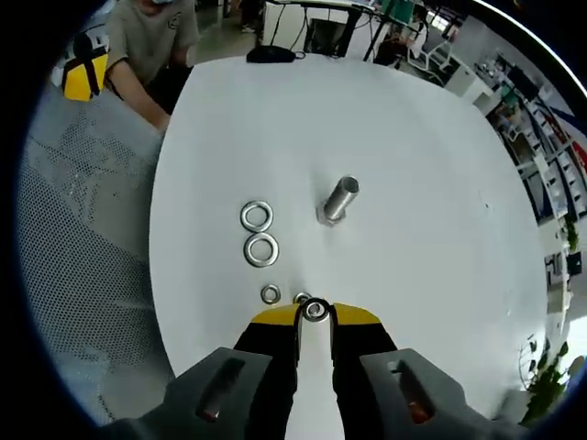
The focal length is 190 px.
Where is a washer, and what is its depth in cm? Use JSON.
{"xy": [258, 203], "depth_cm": 20.5}
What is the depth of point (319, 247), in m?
0.201
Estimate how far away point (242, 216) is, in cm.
19.7
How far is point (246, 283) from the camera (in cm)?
17.5
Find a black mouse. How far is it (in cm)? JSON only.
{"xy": [284, 54], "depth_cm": 32.0}
